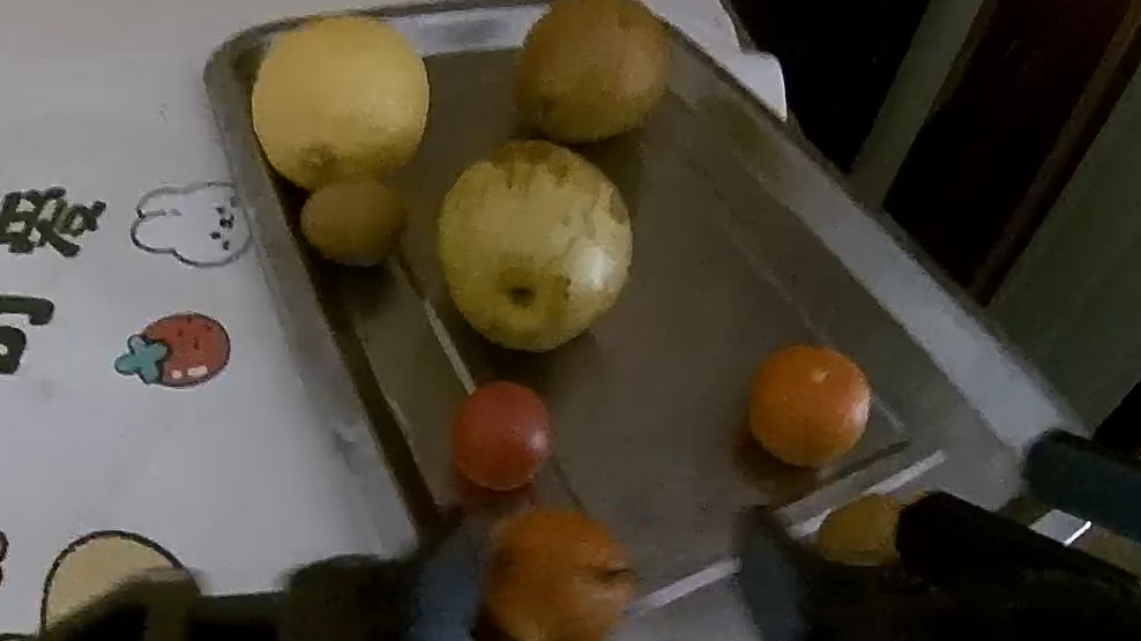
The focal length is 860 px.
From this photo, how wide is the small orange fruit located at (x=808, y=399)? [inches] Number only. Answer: 1.2
